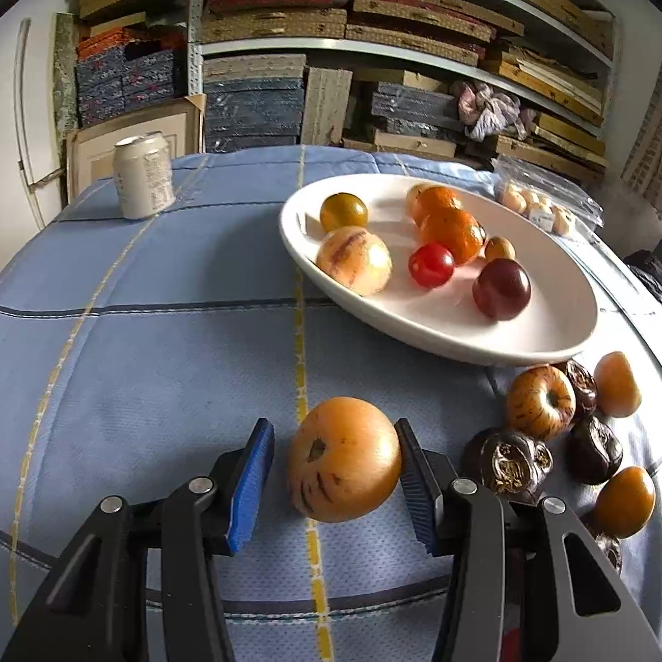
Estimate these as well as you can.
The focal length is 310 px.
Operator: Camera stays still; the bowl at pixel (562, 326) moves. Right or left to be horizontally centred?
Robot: left
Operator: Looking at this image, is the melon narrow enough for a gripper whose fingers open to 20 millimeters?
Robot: No.
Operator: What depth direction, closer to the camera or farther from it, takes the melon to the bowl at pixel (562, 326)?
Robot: farther
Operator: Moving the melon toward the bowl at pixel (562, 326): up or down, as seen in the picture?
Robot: up
